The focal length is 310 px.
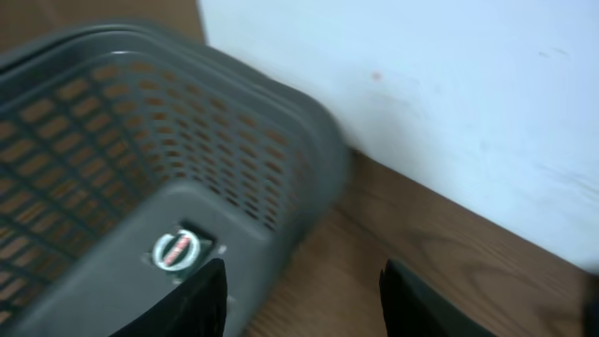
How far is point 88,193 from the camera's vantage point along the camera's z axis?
0.364 meters

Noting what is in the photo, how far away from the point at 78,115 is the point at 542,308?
0.645m

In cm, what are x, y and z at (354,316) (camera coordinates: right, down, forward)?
(7.1, 20.3, 41.6)

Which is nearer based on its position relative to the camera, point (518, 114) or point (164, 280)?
point (518, 114)

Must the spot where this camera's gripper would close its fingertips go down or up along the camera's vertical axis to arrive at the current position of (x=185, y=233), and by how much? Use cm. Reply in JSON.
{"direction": "down", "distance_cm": 5.4}

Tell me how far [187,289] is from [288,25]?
18.69 inches

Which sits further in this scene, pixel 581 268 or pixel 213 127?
pixel 581 268

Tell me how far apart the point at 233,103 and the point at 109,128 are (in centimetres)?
17.5

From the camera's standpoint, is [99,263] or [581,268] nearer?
[99,263]

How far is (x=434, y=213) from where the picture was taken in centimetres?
51.1

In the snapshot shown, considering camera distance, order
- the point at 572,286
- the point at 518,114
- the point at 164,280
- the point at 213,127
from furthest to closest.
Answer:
the point at 572,286, the point at 164,280, the point at 518,114, the point at 213,127

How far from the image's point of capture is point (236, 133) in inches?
12.26

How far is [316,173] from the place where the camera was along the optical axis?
0.753ft

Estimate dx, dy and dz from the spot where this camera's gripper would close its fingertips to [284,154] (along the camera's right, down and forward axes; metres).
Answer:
(-0.015, -0.047, 0.184)

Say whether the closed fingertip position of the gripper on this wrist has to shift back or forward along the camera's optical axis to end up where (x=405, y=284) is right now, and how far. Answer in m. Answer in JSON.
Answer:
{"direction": "back", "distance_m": 0.021}

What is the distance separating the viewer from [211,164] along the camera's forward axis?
398 millimetres

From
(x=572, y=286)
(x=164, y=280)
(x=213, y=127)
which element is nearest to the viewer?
(x=213, y=127)

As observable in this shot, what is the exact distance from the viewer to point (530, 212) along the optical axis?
1.467 ft

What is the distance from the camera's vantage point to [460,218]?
0.508 meters

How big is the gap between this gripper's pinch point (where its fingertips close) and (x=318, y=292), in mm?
367

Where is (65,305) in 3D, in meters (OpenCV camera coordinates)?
(-0.295, 0.170, 0.375)

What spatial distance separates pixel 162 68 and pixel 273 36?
249 millimetres

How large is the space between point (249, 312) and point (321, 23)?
0.402 meters

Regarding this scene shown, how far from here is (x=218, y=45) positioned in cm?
60.5

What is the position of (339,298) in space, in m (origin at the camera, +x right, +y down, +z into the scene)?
(0.052, 0.182, 0.429)

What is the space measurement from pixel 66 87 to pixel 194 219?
0.228 m

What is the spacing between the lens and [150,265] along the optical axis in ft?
1.333
